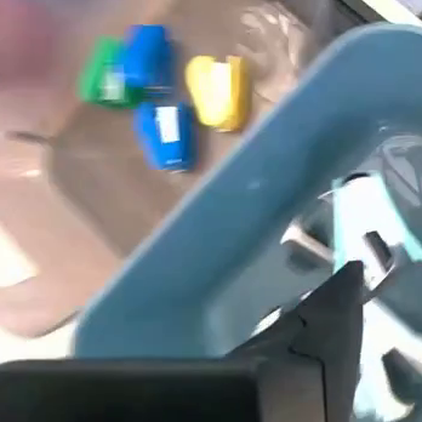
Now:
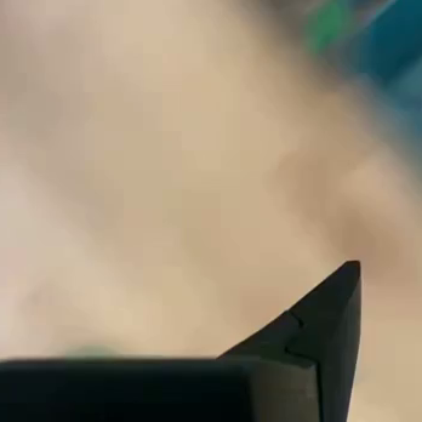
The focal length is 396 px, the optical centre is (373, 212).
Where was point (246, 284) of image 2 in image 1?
out of view
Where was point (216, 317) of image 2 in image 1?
out of view
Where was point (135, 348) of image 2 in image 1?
out of view
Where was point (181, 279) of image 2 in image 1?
out of view
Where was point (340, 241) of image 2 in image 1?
out of view
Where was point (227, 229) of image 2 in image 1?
out of view
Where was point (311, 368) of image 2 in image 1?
on the gripper
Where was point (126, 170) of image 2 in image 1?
out of view
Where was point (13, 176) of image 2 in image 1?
out of view
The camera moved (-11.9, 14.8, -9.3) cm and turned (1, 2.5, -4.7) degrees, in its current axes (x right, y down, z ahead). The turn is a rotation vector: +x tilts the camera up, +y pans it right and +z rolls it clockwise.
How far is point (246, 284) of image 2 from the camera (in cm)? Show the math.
Match in image 1: out of view, so can't triangulate
Estimated depth ~ 32.1 cm
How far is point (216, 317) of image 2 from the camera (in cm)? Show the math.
Match in image 1: out of view, so can't triangulate
Estimated depth ~ 32.2 cm
